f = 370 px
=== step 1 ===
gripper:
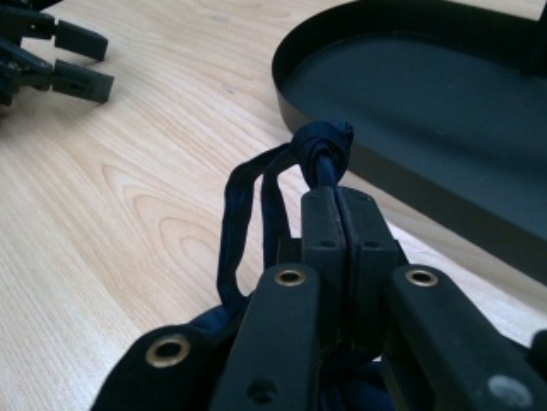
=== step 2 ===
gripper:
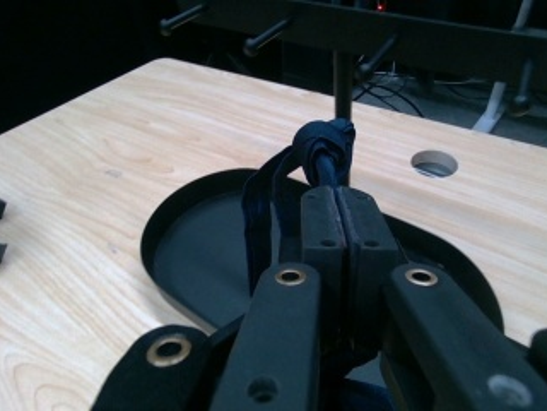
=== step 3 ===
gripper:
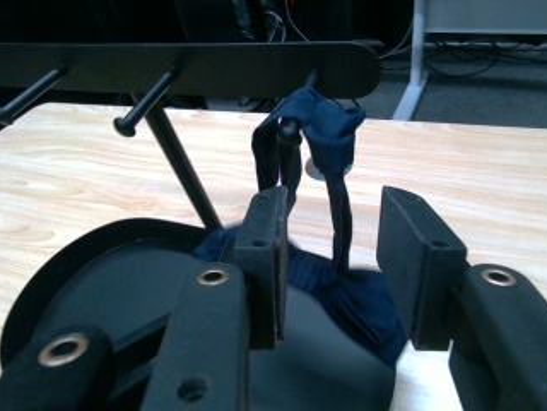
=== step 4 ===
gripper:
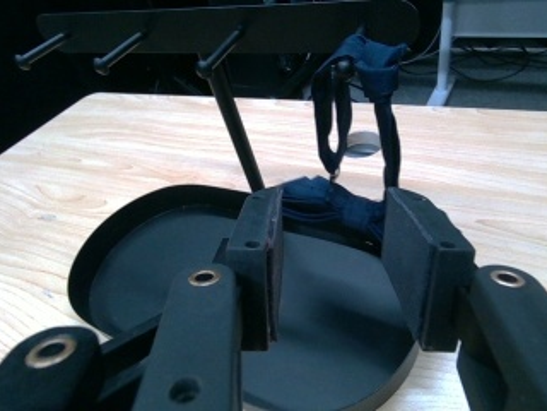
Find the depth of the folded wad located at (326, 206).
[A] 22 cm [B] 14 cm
[A] 22 cm

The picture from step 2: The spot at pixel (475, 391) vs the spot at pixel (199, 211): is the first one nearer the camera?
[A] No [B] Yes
[B] Yes

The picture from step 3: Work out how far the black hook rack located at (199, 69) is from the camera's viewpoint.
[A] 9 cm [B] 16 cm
[B] 16 cm

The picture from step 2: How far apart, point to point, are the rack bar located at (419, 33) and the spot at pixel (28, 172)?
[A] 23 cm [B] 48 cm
[B] 48 cm

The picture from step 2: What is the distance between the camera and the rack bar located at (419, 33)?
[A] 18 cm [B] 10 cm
[A] 18 cm

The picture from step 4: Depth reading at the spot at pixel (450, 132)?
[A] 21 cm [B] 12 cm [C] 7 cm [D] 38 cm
[D] 38 cm

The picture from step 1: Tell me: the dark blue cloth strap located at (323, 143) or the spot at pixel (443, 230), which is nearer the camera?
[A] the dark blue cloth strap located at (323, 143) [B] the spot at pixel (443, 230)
[A] the dark blue cloth strap located at (323, 143)

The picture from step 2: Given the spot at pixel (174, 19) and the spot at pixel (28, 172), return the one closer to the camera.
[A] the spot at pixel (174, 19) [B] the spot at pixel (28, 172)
[A] the spot at pixel (174, 19)

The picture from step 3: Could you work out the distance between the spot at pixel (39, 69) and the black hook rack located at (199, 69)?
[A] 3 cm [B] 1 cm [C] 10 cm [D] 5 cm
[C] 10 cm

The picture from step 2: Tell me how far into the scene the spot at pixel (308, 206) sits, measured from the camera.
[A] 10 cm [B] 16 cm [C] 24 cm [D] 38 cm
[A] 10 cm

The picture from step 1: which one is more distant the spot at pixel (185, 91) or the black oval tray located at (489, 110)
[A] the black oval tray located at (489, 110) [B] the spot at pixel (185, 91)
[B] the spot at pixel (185, 91)

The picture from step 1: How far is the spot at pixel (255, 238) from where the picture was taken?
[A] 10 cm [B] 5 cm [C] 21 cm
[C] 21 cm

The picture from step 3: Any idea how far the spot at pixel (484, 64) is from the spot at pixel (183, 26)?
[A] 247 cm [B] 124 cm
[B] 124 cm

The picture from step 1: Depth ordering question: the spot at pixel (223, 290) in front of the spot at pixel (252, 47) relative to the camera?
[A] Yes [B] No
[A] Yes

